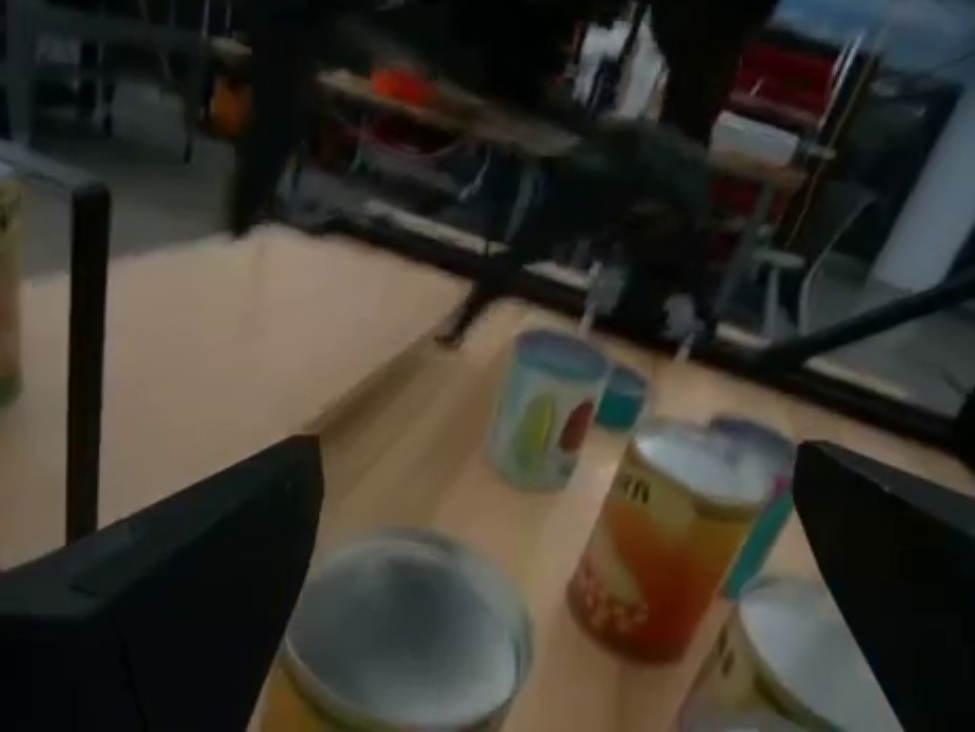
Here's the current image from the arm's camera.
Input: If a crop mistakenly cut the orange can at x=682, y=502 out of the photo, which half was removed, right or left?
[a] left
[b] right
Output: [b] right
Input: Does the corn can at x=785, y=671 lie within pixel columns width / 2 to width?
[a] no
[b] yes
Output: [b] yes
